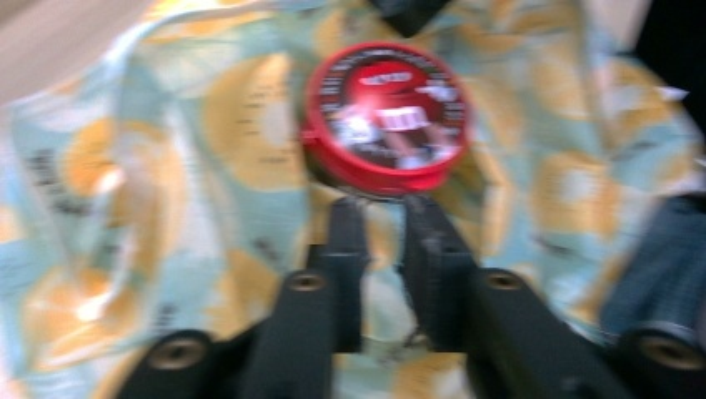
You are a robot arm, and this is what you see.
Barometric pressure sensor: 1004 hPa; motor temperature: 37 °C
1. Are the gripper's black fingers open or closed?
Open, with a gap between
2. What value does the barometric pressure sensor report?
1004 hPa
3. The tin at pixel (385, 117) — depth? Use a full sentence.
The tin at pixel (385, 117) appears at a camera distance of 132 millimeters.
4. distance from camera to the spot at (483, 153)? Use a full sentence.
The estimated depth of the spot at (483, 153) from the camera is 166 millimeters.
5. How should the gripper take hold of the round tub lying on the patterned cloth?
Grip its sides gently, keeping it level
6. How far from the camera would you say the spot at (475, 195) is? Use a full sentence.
From where the picture was taken, the spot at (475, 195) is about 163 millimeters away.
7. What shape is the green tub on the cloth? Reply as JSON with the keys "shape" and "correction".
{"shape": "round", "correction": "The tub is red, not green."}
